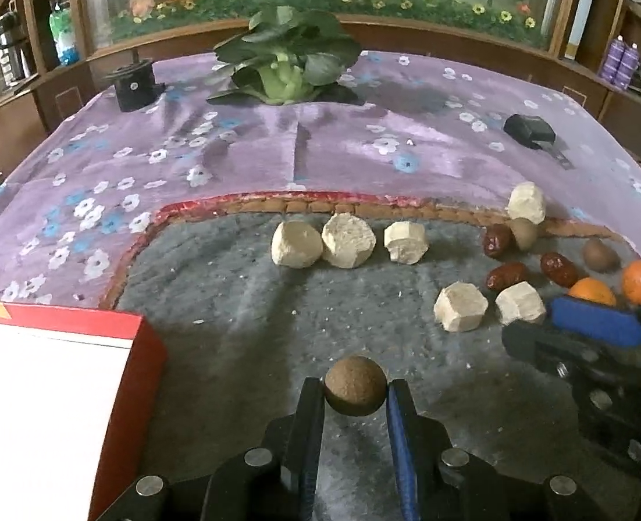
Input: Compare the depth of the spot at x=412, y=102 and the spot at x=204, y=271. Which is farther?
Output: Between the spot at x=204, y=271 and the spot at x=412, y=102, the one that lies farther from the camera is the spot at x=412, y=102.
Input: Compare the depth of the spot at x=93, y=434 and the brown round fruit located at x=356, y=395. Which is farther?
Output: Between the brown round fruit located at x=356, y=395 and the spot at x=93, y=434, the one that lies farther from the camera is the spot at x=93, y=434.
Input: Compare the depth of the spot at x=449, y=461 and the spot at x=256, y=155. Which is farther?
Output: Between the spot at x=256, y=155 and the spot at x=449, y=461, the one that lies farther from the camera is the spot at x=256, y=155.
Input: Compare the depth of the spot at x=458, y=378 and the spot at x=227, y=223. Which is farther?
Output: Between the spot at x=227, y=223 and the spot at x=458, y=378, the one that lies farther from the camera is the spot at x=227, y=223.
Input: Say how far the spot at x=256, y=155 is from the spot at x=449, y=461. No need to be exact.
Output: In the real scene, the spot at x=256, y=155 and the spot at x=449, y=461 are separated by 28 centimetres, point to point.
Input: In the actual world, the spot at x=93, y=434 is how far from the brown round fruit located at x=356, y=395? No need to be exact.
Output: The spot at x=93, y=434 and the brown round fruit located at x=356, y=395 sit about 13 centimetres from each other.
